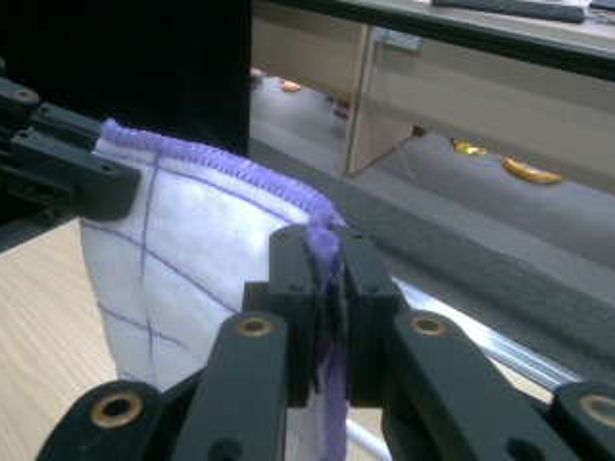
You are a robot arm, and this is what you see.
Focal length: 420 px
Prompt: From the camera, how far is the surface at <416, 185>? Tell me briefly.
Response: Approximately 6.2 feet.

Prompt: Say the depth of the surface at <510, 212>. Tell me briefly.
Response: Looks like 5.9 feet.

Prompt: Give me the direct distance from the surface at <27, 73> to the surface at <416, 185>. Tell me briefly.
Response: Around 4.9 feet, point to point.

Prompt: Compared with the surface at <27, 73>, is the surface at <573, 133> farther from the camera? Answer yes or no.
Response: Yes

